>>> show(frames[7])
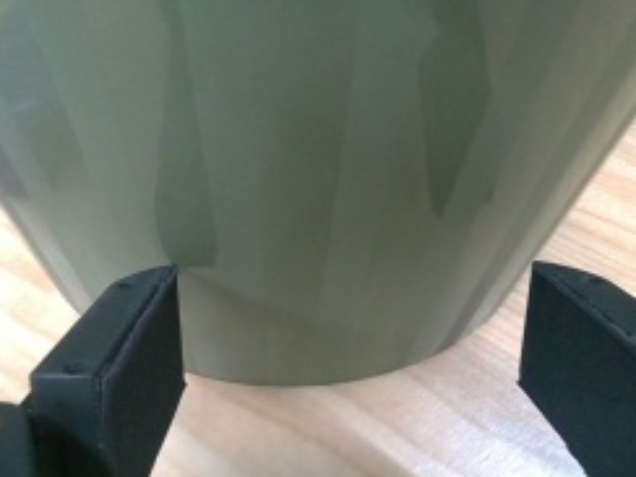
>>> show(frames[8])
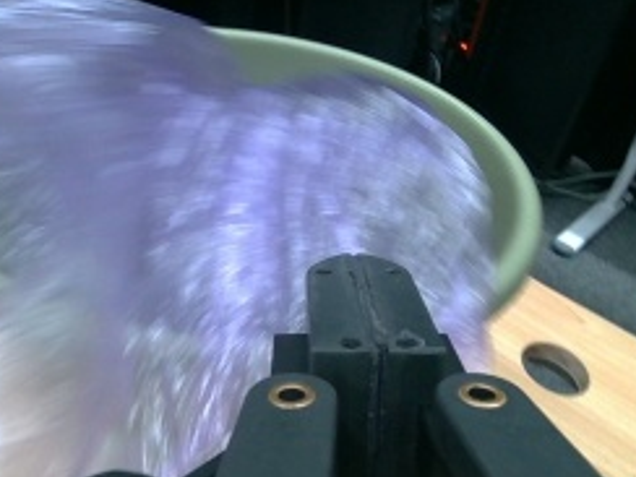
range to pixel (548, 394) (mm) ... 392
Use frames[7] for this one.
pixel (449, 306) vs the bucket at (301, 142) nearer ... bucket at (301, 142)
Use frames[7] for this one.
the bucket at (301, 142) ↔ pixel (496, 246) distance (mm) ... 50
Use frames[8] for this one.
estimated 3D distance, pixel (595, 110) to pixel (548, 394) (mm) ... 1548
